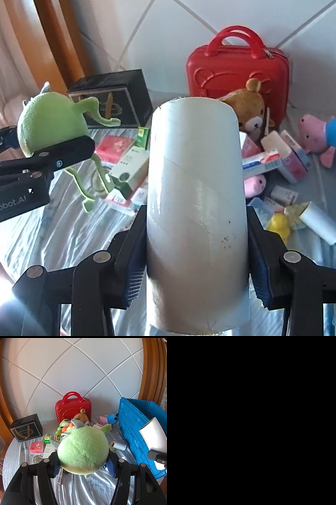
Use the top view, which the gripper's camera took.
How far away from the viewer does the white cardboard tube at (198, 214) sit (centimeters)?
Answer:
9.1 cm.
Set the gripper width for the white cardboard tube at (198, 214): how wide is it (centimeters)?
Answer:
4.4 cm.
